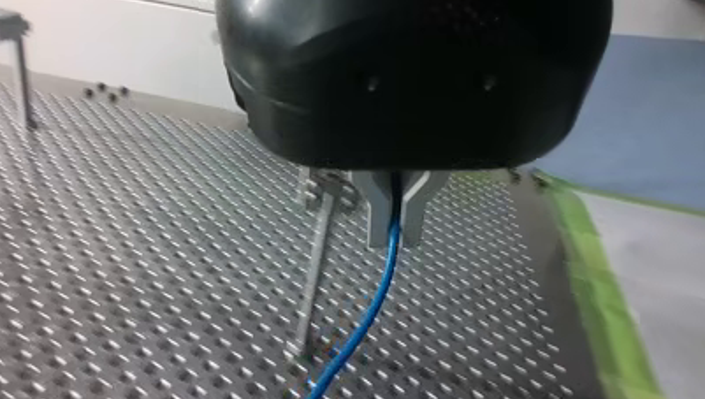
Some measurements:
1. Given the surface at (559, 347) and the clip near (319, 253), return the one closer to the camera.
the clip near (319, 253)
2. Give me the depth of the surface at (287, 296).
around 0.379 meters
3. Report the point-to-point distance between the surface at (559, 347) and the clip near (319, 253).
around 0.200 meters
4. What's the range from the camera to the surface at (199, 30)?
around 1.103 meters
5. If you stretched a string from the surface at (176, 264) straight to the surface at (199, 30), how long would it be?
around 0.834 meters
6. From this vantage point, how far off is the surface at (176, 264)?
around 0.389 meters
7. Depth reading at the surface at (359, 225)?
around 0.484 meters
